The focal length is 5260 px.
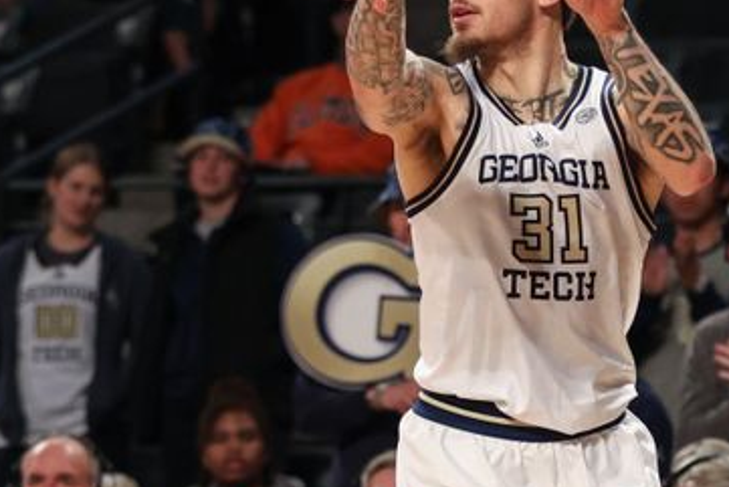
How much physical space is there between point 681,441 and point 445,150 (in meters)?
5.08

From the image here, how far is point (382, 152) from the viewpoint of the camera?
68.9ft

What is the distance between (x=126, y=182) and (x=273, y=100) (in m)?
1.50

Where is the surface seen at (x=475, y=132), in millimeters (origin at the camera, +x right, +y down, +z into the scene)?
(223, -223, 10568)

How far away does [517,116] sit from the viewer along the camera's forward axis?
35.1 ft

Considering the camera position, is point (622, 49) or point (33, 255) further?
point (33, 255)

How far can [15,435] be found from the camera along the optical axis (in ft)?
60.5

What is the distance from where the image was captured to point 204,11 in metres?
24.0

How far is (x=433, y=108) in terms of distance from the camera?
1051 cm

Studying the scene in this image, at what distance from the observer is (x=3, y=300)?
61.0ft

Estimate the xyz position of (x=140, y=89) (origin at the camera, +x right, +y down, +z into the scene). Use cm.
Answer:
(-100, -68, 2347)

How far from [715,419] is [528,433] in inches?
198

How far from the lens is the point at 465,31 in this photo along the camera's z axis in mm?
10718

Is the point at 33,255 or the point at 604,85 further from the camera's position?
the point at 33,255

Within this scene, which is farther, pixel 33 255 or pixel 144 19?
pixel 144 19

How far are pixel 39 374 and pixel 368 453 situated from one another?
83.6 inches

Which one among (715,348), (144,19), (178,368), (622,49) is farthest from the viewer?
(144,19)

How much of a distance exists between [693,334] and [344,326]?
3.82 feet

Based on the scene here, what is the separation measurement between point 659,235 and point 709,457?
11.8 ft

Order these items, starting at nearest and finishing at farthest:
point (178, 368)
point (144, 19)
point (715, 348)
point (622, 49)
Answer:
point (622, 49)
point (715, 348)
point (178, 368)
point (144, 19)

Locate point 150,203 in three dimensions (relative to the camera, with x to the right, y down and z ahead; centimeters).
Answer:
(-96, -18, 2358)

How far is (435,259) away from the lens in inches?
417

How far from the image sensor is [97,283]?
18.6 metres
